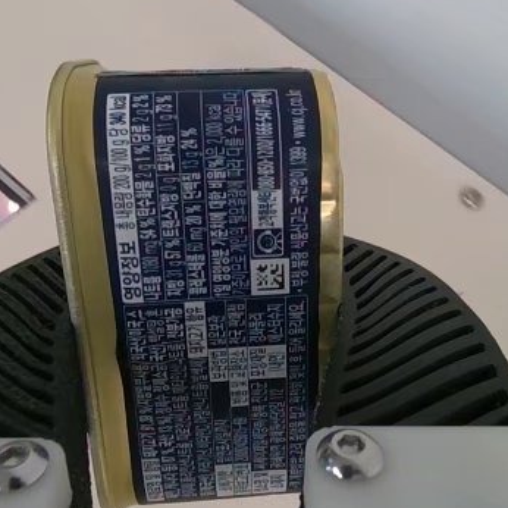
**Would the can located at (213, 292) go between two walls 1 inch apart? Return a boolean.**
False

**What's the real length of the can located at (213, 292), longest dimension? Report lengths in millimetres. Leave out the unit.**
77

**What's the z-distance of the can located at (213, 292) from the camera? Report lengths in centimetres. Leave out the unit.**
9.6

